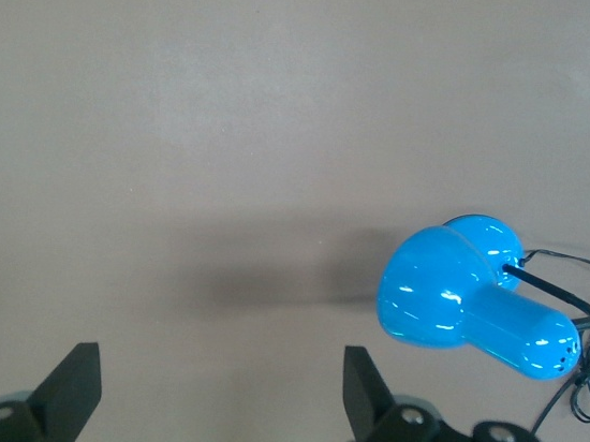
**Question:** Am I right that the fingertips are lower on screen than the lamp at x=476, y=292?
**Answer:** Yes.

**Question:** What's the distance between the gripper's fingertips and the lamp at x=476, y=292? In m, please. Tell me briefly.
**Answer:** About 0.250m from the lamp at x=476, y=292.

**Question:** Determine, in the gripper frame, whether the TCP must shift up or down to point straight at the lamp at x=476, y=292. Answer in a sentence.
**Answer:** Go down.

